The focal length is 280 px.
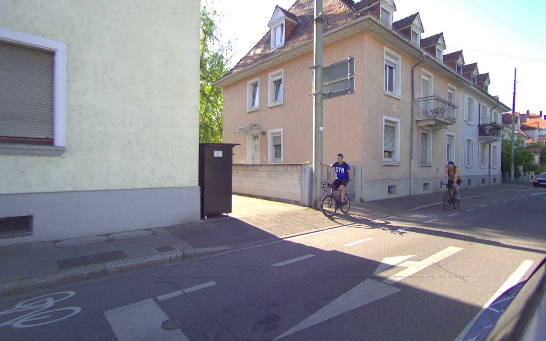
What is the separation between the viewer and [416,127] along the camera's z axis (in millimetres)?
15440

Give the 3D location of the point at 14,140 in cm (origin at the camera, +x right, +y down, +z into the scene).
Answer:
(-460, -46, 510)

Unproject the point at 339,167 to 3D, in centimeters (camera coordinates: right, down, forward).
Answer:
(232, 0, 927)

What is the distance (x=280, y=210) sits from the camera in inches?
350

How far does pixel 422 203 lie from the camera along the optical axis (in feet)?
38.6

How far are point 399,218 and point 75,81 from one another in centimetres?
904

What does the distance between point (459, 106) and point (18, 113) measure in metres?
23.3

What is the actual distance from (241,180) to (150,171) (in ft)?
22.3

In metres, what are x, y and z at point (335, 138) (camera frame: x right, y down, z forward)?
(3.11, -1.31, 13.21)

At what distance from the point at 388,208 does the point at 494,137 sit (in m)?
19.2

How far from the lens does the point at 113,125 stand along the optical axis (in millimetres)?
5968

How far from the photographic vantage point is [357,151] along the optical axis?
12366mm

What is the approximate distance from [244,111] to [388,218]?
1256 cm

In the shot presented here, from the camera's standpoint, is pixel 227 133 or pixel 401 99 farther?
pixel 227 133

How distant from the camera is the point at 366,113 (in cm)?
1225

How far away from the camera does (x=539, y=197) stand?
1533cm

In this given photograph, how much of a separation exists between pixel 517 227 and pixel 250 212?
7128mm

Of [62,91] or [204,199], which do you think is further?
[204,199]

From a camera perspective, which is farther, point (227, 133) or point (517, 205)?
point (227, 133)

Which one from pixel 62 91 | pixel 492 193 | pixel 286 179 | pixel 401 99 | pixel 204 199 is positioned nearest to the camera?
pixel 62 91

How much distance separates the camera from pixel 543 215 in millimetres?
9433

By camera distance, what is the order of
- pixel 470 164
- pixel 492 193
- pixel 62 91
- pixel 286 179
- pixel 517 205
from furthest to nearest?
pixel 470 164, pixel 492 193, pixel 517 205, pixel 286 179, pixel 62 91

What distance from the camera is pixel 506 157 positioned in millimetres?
30943
